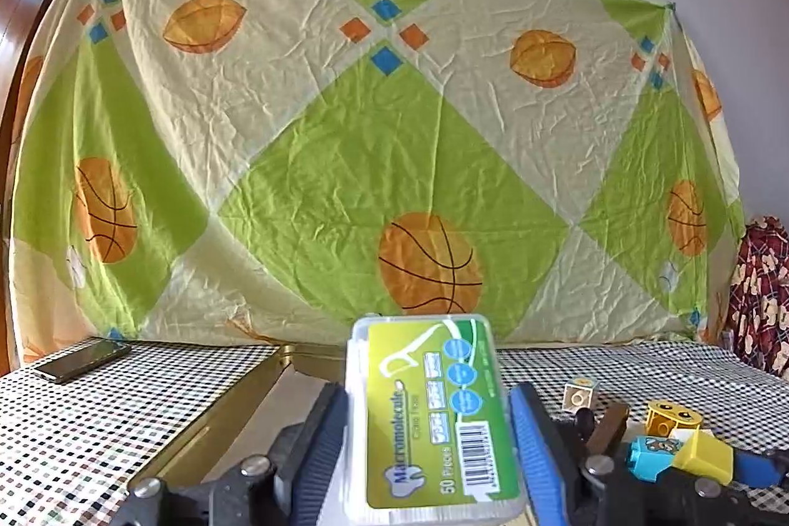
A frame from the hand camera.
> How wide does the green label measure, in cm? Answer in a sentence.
I'd put it at 4.2 cm.
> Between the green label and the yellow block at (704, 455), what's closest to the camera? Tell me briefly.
Going with the green label.
